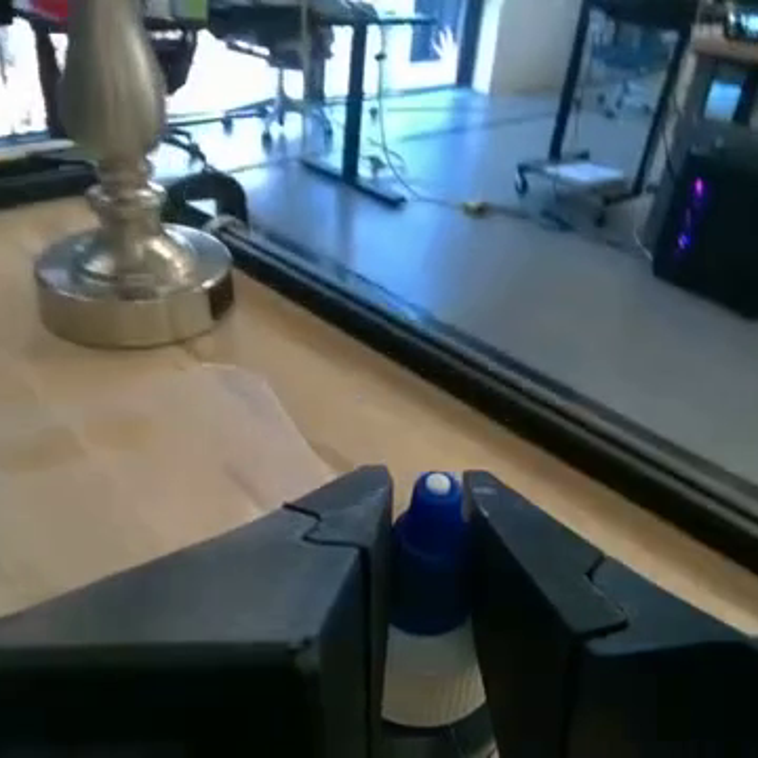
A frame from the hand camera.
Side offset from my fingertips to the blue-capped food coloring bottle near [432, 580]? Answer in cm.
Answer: Left 0.2 cm.
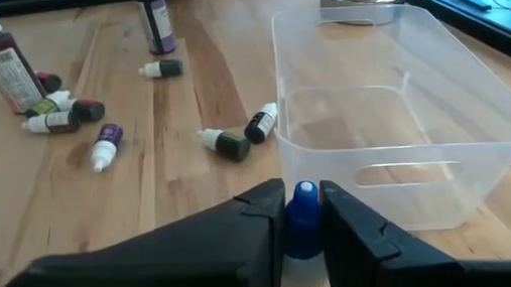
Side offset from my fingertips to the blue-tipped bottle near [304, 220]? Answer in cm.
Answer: Left 0.2 cm.
